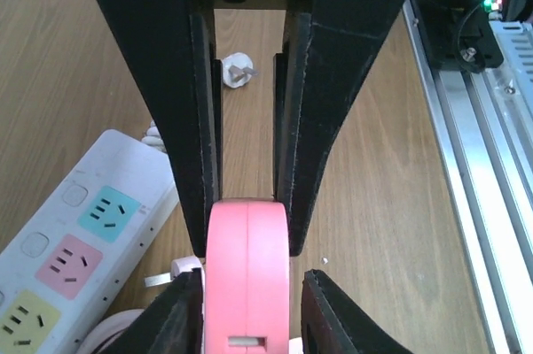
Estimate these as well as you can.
Operator: How much farther forward along the approach axis is the pink socket block at [71, 264] than the fingertips? Use cm. Number only.
Robot: 10.9
Operator: By how much should the gripper move forward to bring its tips level with the power strip at [56, 279]? Use cm. Number only.
Robot: 10.1
Operator: Left or right of the gripper: the pink socket block at [71, 264]?
Robot: left
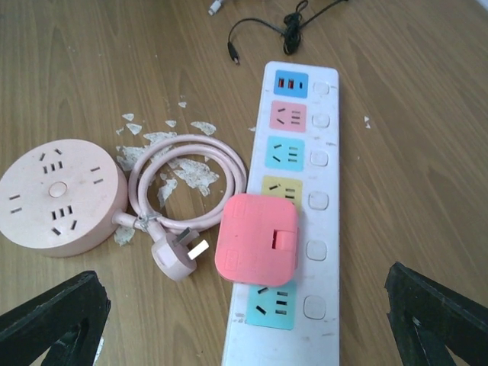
Operator: How much farther forward along the approach axis is the pink socket block at [288, 116] than the fingertips? Use cm. Number only.
Robot: 21.4
Operator: By how much should the gripper move forward to bring its tips level with the pink folding adapter at [258, 234]? Use cm. Number only.
Robot: 10.7
Operator: Left or right of the gripper: the pink socket block at [288, 116]?
Robot: right
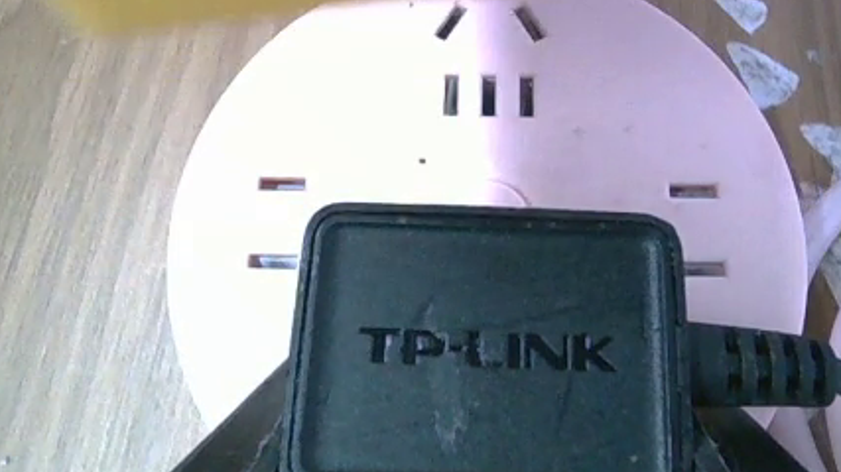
Operator: How much farther forward along the approach axis is the pink adapter at [558, 95] than the fingertips? Use cm. Number only.
Robot: 4.2
Operator: Left or right of the gripper: the pink adapter at [558, 95]?
Robot: right
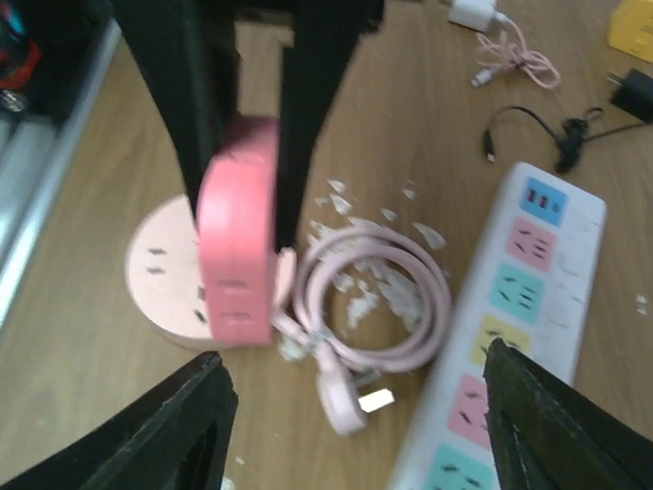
Operator: How much farther forward along the approach axis is the white power strip at [525, 294] than the fingertips? Use cm. Number only.
Robot: 17.0
Operator: Left or right of the gripper: the round pink socket at [164, 283]?
Robot: left
